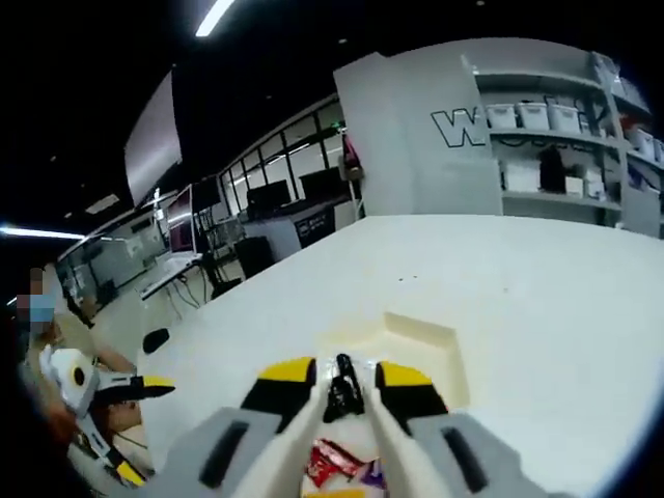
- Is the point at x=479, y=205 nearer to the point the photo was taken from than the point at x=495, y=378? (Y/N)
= N
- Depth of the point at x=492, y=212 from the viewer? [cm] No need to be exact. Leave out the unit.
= 79
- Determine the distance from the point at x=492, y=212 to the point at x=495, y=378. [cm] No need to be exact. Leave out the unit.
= 85
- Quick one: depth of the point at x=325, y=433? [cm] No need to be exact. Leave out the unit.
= 18
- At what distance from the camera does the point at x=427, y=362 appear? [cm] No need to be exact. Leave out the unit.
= 25
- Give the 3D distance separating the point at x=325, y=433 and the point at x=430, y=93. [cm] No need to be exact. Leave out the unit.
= 281
